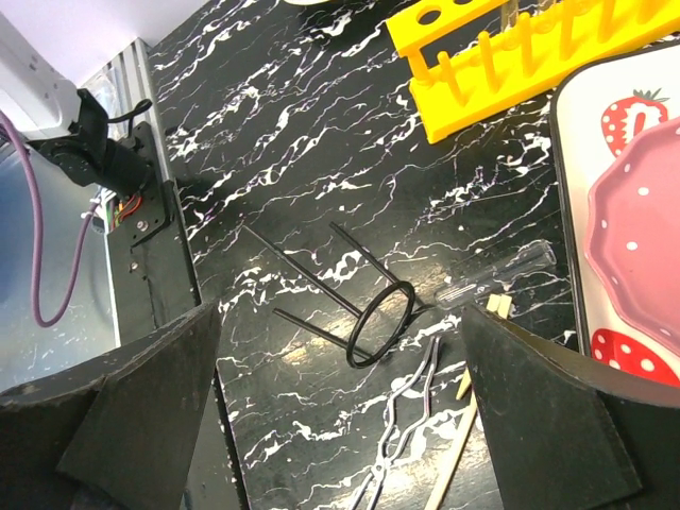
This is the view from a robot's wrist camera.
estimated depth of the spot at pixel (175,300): 19.5in.
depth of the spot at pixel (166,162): 23.0in.
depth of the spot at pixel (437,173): 15.9in.
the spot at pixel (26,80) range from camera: 15.4in.
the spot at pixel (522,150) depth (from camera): 14.7in.
